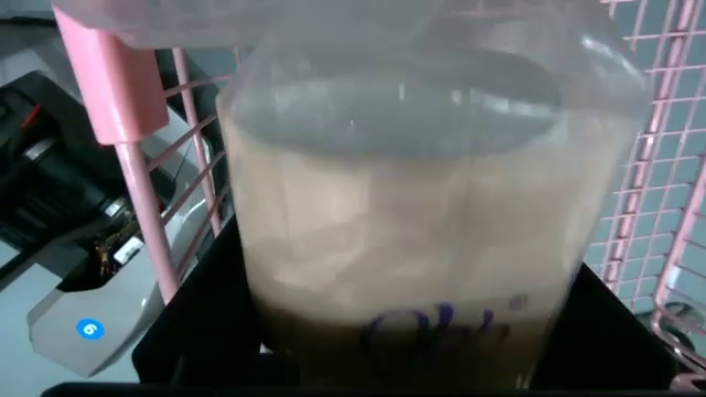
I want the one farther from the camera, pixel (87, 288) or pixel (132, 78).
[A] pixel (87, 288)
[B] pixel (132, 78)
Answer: A
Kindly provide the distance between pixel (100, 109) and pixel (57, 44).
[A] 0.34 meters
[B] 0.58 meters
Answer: B
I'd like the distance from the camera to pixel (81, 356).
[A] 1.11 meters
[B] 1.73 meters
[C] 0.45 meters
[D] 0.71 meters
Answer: D
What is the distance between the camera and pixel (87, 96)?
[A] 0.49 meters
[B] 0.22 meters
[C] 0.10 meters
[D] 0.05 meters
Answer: C
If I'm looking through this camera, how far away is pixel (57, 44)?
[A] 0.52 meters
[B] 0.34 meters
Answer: A
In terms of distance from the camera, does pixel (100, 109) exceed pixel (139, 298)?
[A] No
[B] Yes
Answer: A
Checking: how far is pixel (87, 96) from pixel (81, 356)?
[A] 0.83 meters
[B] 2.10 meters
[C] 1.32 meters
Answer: A
